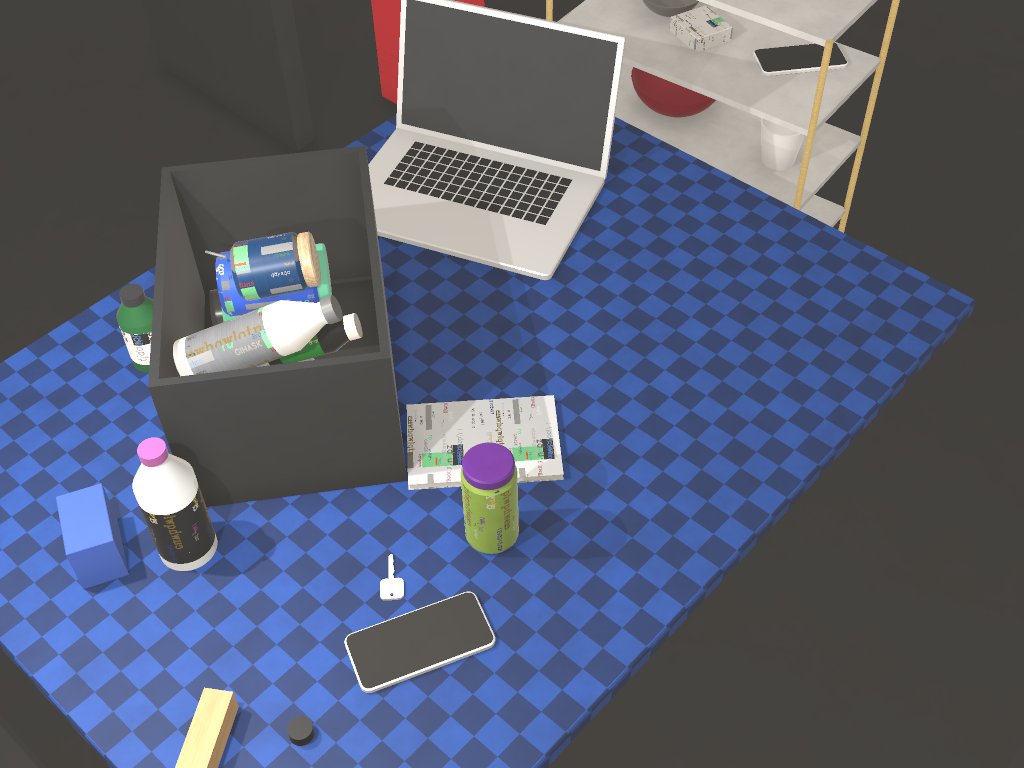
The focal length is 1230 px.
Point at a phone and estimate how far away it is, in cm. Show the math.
Location: (419, 641)
Endpoints: (353, 665), (485, 617)
Size in the image = √((485 − 353)² + (665 − 617)²) = 140 px
True size ≈ 15.3 cm
Depth = focal length × true size ÷ size in the image = 1230 × 15.3 ÷ 140 = 134.4 cm
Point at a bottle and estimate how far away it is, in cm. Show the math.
Location: (173, 507)
Endpoints: (143, 515), (200, 492)
Size in the image = √((200 − 143)² + (515 − 492)²) = 61 px
True size ≈ 6.5 cm
Depth = focal length × true size ÷ size in the image = 1230 × 6.5 ÷ 61 = 131.1 cm
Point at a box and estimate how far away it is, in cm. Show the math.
Location: (91, 536)
Endpoints: (77, 490), (104, 581)
Size in the image = √((104 − 77)² + (581 − 490)²) = 95 px
True size ≈ 10.8 cm
Depth = focal length × true size ÷ size in the image = 1230 × 10.8 ÷ 95 = 139.8 cm
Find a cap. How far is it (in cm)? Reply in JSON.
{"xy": [300, 730], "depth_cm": 126.9}
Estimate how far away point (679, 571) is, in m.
1.407
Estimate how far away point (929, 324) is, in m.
1.661
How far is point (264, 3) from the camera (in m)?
2.800
